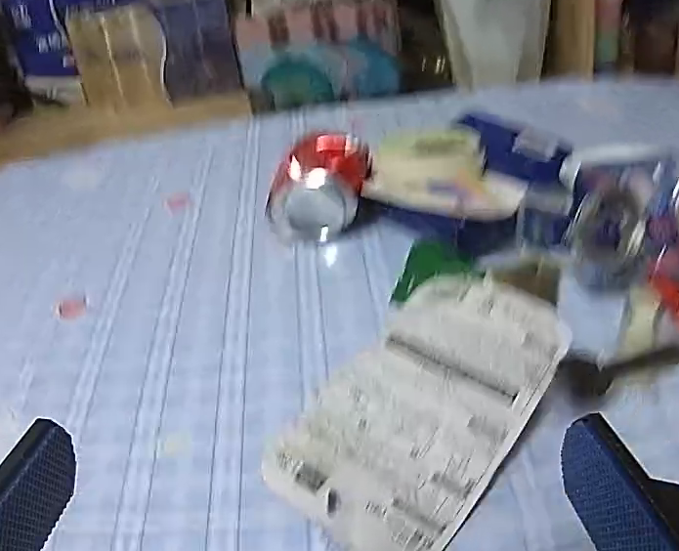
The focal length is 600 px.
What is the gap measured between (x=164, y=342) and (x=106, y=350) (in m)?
0.04

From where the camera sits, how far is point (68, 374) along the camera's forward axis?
383 millimetres

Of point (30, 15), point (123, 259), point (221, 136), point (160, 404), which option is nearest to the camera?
point (160, 404)

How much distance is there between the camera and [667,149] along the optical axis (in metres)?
0.55

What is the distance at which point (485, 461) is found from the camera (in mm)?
287

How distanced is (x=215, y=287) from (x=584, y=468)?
371 mm

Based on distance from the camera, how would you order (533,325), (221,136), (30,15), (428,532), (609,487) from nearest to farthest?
(609,487), (428,532), (533,325), (221,136), (30,15)

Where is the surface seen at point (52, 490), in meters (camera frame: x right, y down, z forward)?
(-0.052, 0.040, 0.097)

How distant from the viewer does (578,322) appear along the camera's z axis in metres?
0.37

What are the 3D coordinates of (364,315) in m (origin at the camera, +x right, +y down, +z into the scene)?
(0.017, 0.027, 0.405)

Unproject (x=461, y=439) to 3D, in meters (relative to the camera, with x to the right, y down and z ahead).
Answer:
(0.063, 0.084, 0.297)

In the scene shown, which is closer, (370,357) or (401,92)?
(370,357)

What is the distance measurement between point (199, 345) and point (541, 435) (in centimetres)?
22.7

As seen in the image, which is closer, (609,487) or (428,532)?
(609,487)

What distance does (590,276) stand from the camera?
1.217 feet

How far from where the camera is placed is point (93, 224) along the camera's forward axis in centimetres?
54.7

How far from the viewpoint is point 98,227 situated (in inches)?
21.34

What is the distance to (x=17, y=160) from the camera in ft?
2.62

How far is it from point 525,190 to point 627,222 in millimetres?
94

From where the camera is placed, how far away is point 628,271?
370 mm

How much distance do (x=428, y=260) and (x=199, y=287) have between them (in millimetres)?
172

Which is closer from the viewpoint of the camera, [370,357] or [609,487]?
[609,487]

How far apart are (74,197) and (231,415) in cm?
37.4
